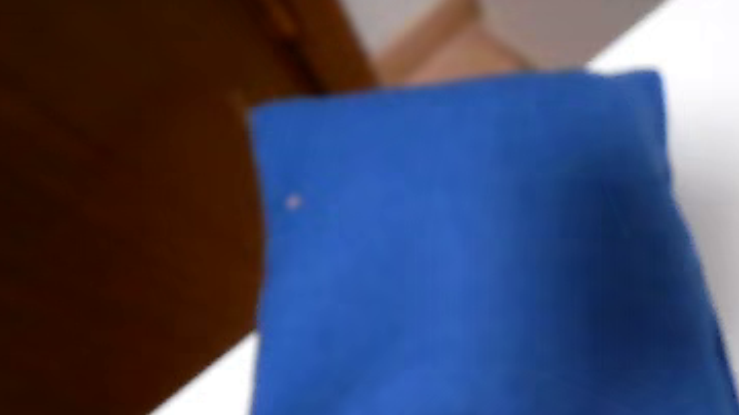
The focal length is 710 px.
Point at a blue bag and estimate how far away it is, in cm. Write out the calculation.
Location: (487, 298)
Opposite edges: (262, 295), (709, 301)
Apparent size = √((709 - 262)² + (301 - 295)²) = 447 px
True size ≈ 9.2 cm
Distance = focal length × true size / apparent size = 710 × 9.2 / 447 = 14.6 cm
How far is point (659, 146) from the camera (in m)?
0.15
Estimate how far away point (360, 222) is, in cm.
15.8
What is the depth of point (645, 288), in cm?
13.8
